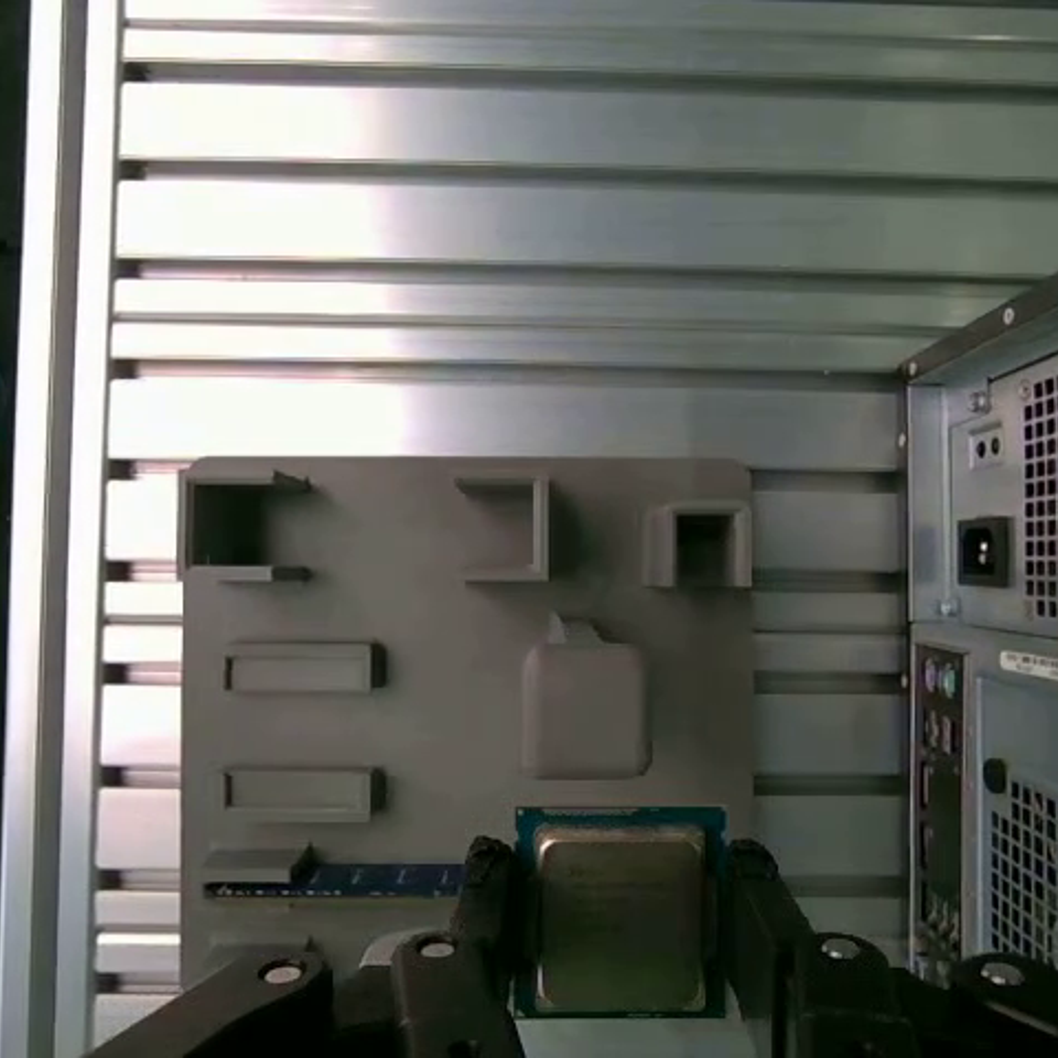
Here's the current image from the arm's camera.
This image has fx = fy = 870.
the small square silver-topped cpu at pixel (622, 915) - width	1.1 inches
the small square silver-topped cpu at pixel (622, 915) depth estimate	5.8 inches
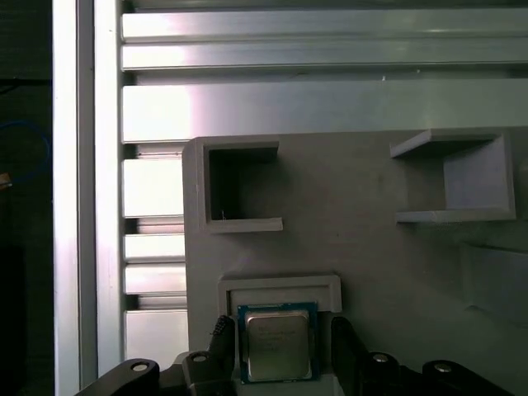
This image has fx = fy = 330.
the grey moulded tray at pixel (463, 165) - width	1.9 inches
the grey moulded tray at pixel (463, 165) depth estimate	6.0 inches
